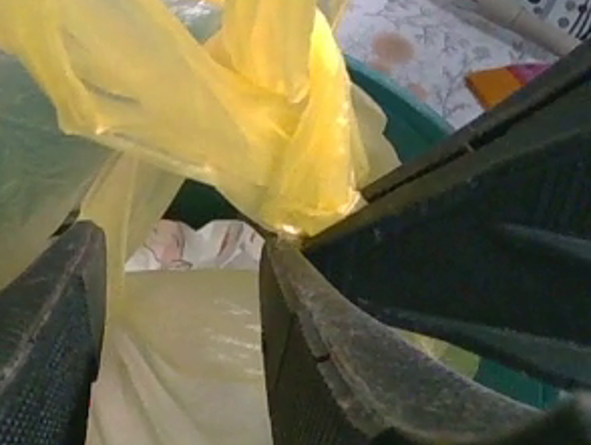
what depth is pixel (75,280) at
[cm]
11.4 centimetres

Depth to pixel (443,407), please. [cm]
7.6 centimetres

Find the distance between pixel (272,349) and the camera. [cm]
12.8 centimetres

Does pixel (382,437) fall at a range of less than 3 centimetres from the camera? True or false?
False

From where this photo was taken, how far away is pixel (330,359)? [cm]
9.0 centimetres

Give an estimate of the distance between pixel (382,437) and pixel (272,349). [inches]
2.7 inches

